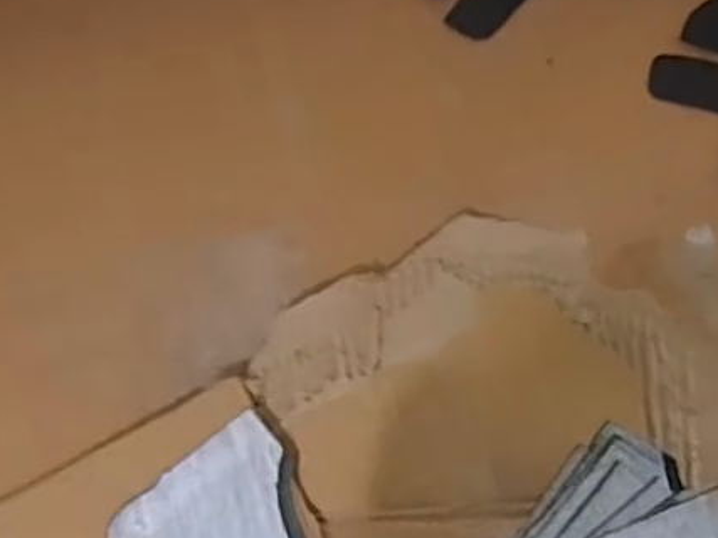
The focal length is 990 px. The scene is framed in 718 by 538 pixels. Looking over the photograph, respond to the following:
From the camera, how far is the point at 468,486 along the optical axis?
0.555 meters

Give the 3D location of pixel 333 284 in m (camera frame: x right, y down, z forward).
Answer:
(-0.012, 0.010, 0.608)

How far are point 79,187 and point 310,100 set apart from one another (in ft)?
0.541

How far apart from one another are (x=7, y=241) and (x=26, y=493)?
17.6 cm

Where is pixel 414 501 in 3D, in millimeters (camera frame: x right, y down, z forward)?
(34, 132, 557)

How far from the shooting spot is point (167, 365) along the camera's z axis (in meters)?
0.633

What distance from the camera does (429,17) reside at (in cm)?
69.5

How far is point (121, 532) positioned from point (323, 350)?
149 mm

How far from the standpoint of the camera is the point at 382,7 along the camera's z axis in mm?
710

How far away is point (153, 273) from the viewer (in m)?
0.666

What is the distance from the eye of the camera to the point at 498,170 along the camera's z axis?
64.7cm

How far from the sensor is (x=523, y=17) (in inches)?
27.21

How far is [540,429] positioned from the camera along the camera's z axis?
56.2 cm

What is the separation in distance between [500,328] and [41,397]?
0.286m

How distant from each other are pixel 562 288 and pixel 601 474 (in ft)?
0.535

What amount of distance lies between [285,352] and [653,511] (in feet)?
0.813

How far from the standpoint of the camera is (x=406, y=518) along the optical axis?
55.3 centimetres

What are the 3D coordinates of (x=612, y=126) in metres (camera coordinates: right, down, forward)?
(0.171, -0.095, 0.642)
